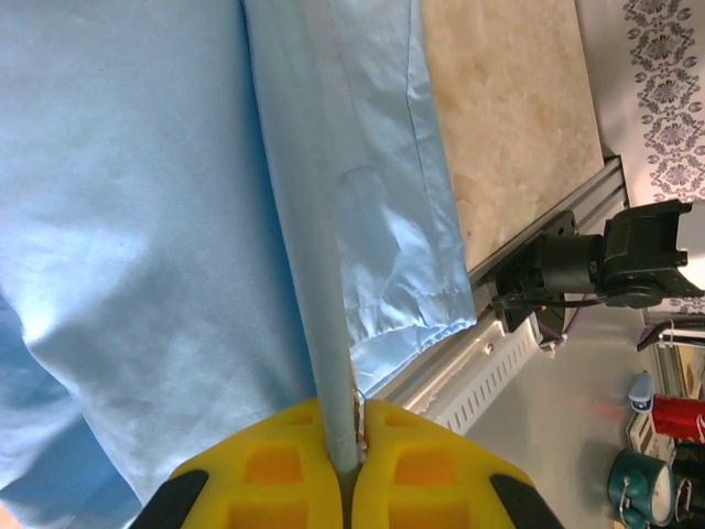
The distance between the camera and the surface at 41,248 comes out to 7.4 inches.
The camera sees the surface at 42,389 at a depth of 7.5 inches.
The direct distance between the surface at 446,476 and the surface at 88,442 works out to 7.7 inches.
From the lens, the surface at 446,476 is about 2.7 inches away.
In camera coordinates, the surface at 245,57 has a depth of 9.8 inches.
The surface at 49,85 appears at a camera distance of 7.5 inches.
